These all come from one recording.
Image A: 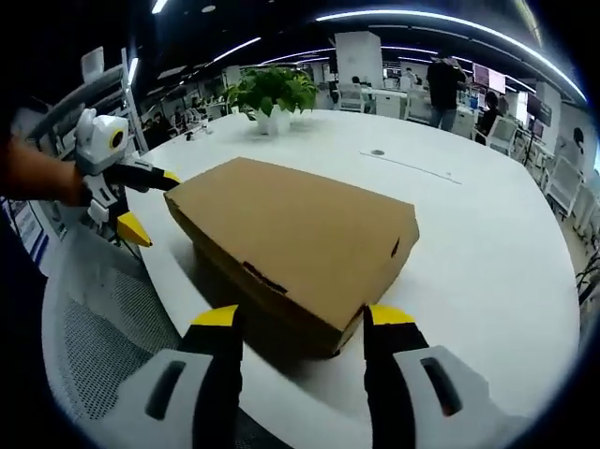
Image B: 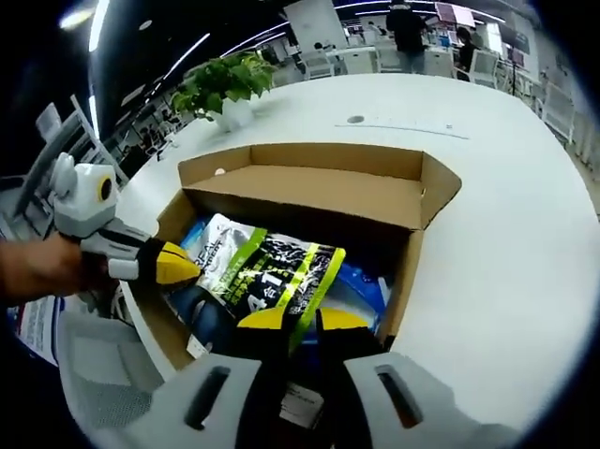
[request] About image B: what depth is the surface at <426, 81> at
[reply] Approximately 50.0 cm.
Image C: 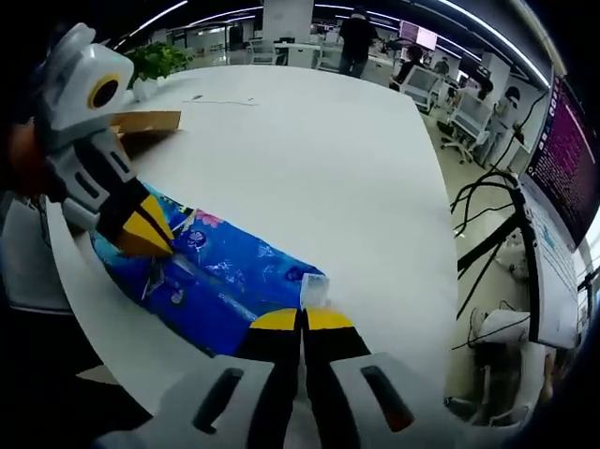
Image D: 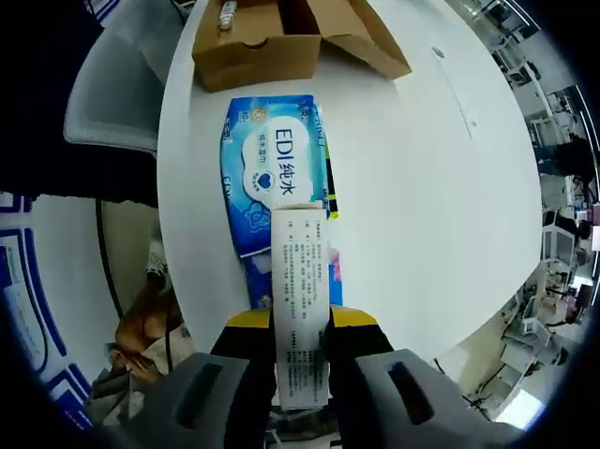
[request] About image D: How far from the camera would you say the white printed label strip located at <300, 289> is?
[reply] The white printed label strip located at <300, 289> sits about 9.0 cm away.
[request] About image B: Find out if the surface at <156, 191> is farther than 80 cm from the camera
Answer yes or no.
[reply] no
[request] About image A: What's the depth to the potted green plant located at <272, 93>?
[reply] Looks like 61.4 cm.
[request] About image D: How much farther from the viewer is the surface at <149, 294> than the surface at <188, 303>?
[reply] Looks like 35.6 cm.
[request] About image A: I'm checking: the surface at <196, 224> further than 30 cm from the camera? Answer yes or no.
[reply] no
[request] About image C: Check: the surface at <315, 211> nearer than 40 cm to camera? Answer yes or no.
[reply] yes
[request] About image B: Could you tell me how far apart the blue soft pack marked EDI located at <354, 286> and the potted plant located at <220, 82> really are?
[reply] It's about 66.0 cm.
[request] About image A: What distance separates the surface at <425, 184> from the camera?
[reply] Roughly 37.6 cm.
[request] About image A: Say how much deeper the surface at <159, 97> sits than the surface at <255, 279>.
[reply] Depth difference is 416.2 cm.
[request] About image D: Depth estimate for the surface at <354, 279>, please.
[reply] Approximately 24.8 cm.
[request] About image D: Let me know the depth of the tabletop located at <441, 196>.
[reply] Estimated at 25.8 cm.
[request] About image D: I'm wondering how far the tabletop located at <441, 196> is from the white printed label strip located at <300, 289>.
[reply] About 29.1 cm, straight-line.
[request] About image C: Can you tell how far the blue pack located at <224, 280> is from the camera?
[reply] About 12.2 cm from the camera.
